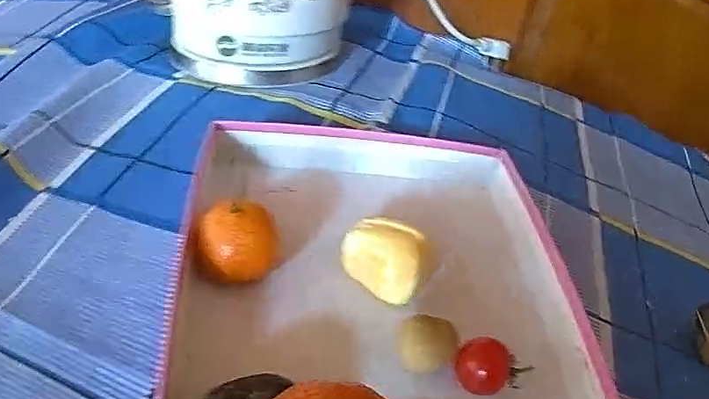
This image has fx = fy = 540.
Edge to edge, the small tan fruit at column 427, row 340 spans 2.8 centimeters.
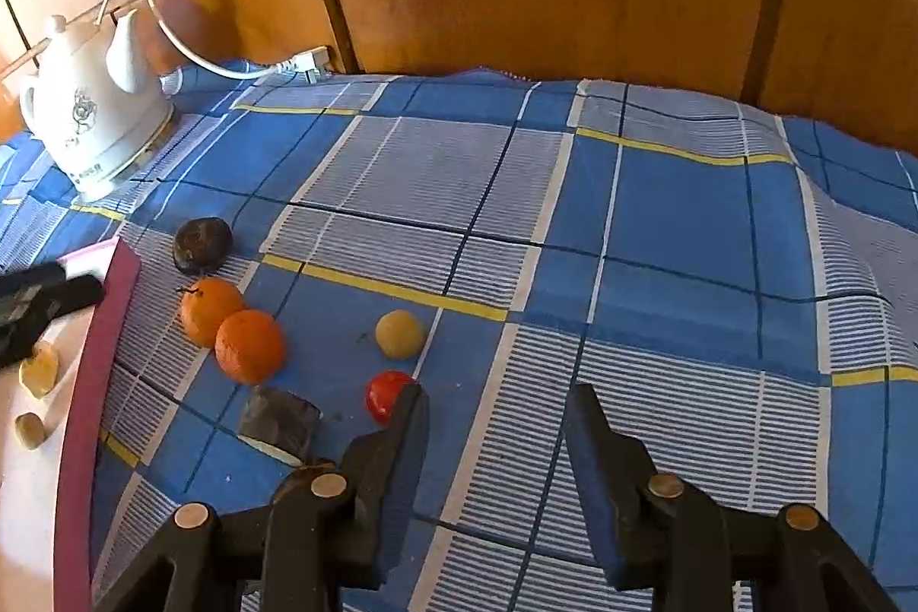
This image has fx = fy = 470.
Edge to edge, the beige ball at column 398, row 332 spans 2.4 centimeters.
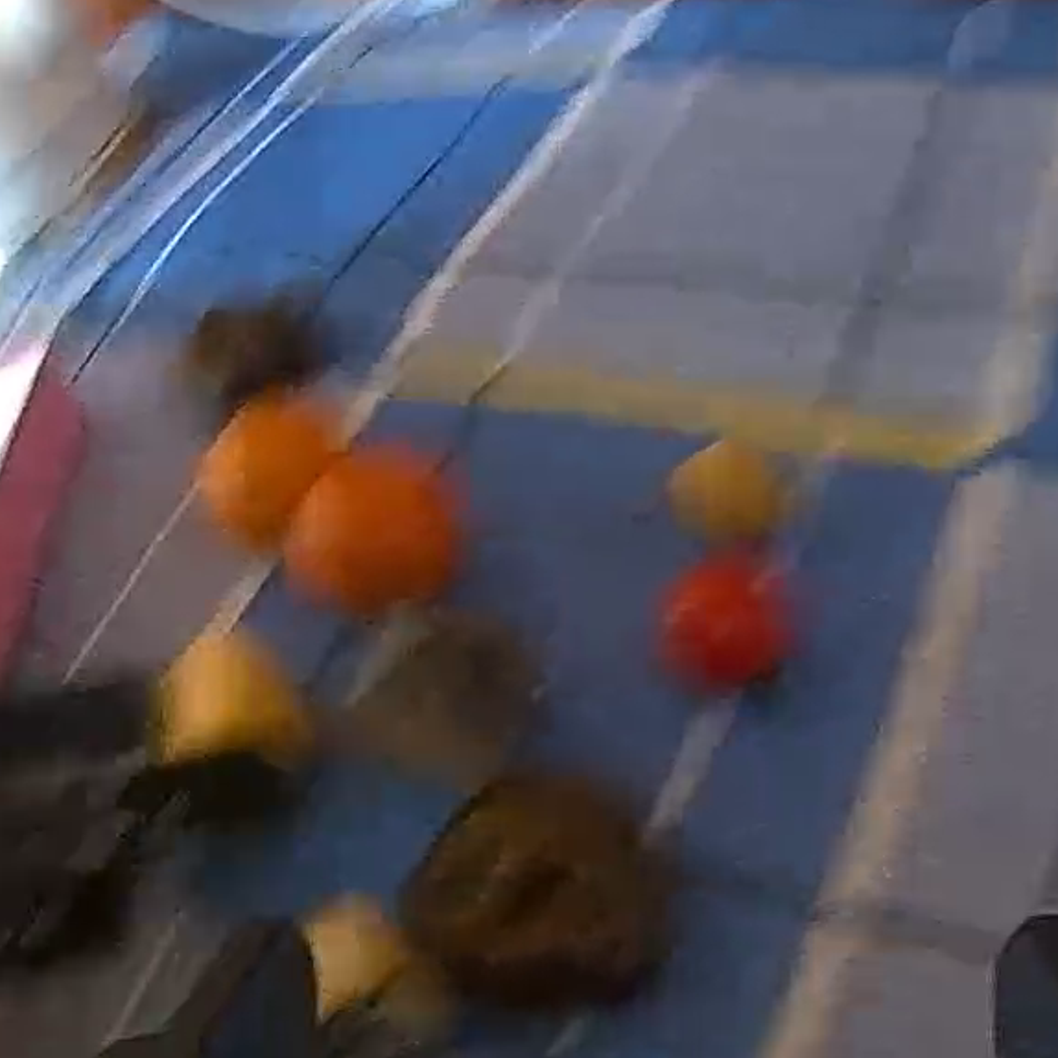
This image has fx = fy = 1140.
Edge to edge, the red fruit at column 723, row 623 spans 2.5 centimeters.
